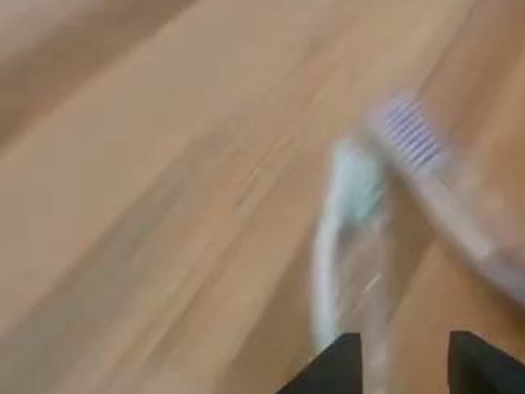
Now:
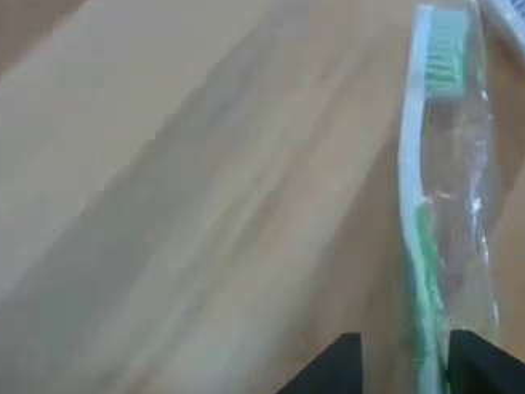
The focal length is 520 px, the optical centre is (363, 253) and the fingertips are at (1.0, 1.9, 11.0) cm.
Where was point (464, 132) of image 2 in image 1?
[361, 255]
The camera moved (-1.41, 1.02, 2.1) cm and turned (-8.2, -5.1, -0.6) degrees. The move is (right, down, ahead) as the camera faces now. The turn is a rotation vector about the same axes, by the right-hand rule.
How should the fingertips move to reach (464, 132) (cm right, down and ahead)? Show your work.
Match in image 1: (361, 255)
Lens distortion: small
Corrected for the turn = (361, 255) rotated by (8.2, 5.1, 0.6) degrees = (408, 180)
Parallax in x = 408 - 464 = -56 px
Pixels from centre = 408 - 363 = 45 px
Depth = (focal length * move right - pixels from centre * move ahead) / parallax = (520 * (-1.41) - 45 * 2.1) / (-56) = (-733.2 - 94.5) / (-56) = -827.7 / (-56) = 14.8 cm
Right of the camera = (x - centre x) * depth / focal length = (464 - 363) * 14.8 / 520 = 2.9 cm
Down from the camera = (y - centre y) * depth / focal length = (132 - 253) * 14.8 / 520 = -3.4 cm
From the fingertips = (right, down, depth) - fingertips = (2.9, -3.4, 14.8) - (1.0, 1.9, 11.0) = (1.9, -5.3, 3.8) cm
Between the fingers? no
